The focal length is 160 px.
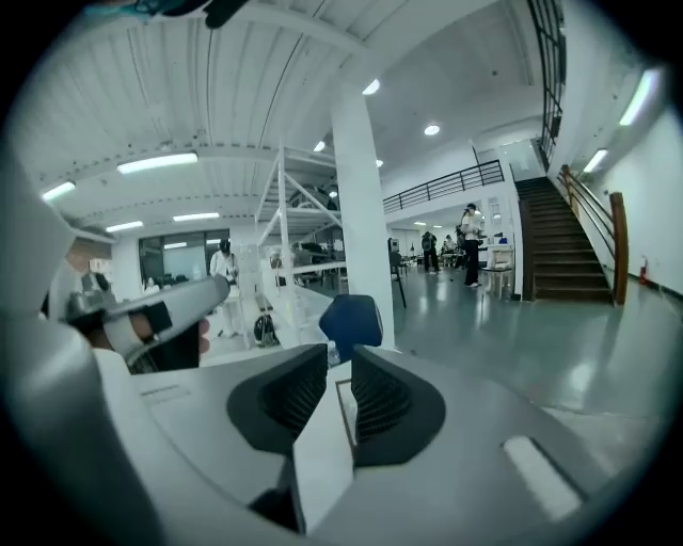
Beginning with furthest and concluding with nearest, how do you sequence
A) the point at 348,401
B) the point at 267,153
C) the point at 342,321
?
the point at 267,153
the point at 342,321
the point at 348,401

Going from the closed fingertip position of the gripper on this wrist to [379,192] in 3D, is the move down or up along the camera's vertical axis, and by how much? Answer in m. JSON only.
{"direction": "up", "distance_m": 0.604}

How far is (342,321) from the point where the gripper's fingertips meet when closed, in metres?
0.92

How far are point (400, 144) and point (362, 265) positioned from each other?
6579mm

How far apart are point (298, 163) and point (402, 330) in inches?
73.42

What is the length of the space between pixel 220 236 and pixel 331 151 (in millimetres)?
4461

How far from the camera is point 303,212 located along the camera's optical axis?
3.653 feet

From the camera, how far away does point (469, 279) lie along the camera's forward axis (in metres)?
2.65

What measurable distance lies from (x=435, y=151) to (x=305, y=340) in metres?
7.25

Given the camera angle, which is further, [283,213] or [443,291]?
[443,291]

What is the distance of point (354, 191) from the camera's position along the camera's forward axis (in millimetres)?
1040

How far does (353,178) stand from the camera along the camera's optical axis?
1.03 m

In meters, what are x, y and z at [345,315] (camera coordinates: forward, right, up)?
(0.988, 0.018, -0.301)

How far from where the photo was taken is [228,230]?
4.74 meters

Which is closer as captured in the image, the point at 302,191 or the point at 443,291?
the point at 302,191

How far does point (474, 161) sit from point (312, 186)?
20.373 feet

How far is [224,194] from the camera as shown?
3146 millimetres

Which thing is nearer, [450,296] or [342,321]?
[342,321]

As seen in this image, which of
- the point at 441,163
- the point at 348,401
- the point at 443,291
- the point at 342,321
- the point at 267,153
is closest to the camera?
the point at 348,401

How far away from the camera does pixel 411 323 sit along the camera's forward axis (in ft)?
5.58

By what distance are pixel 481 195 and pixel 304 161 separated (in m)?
5.66

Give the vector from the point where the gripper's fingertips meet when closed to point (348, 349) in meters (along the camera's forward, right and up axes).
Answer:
(0.760, 0.042, -0.419)

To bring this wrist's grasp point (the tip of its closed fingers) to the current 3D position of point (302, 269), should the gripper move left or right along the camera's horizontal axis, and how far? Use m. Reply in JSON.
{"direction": "left", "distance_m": 0.262}

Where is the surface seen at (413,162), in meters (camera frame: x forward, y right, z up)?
(5.603, 2.904, 4.278)

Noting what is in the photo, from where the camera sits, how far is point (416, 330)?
1.55 meters

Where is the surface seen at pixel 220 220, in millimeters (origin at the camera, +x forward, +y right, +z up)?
(4416, -3973, 1534)

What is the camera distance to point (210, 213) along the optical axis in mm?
3452
